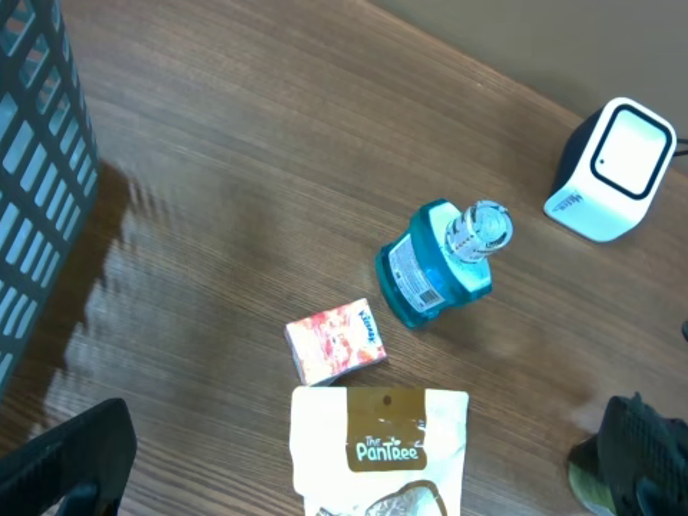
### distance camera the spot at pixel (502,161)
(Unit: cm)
50.9 centimetres

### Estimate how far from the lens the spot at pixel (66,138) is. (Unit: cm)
29.0 centimetres

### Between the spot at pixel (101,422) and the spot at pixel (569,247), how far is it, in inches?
19.8 inches

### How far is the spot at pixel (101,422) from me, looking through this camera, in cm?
8.7 centimetres

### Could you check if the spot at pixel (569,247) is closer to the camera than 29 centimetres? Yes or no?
no

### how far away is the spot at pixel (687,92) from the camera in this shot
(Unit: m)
0.484 metres

